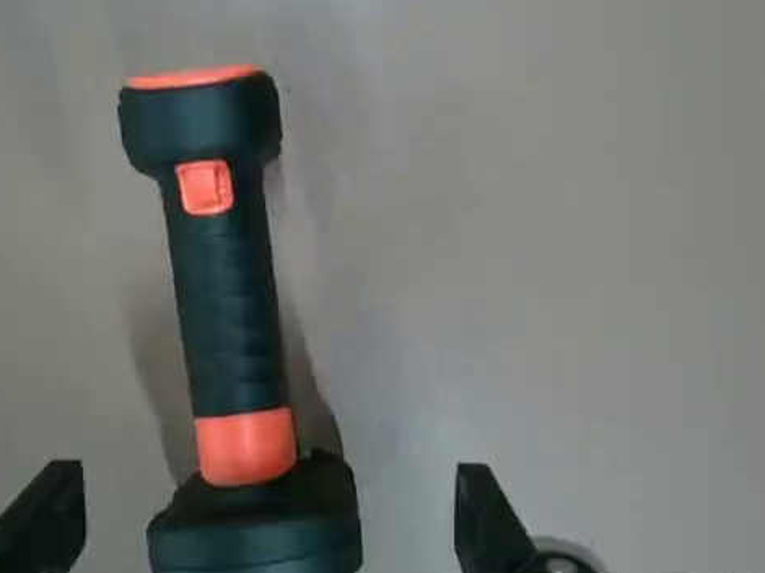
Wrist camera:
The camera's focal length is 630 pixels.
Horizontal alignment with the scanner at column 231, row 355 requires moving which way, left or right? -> Hmm, left.
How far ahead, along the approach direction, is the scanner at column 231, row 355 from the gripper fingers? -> Approximately 1.6 in.
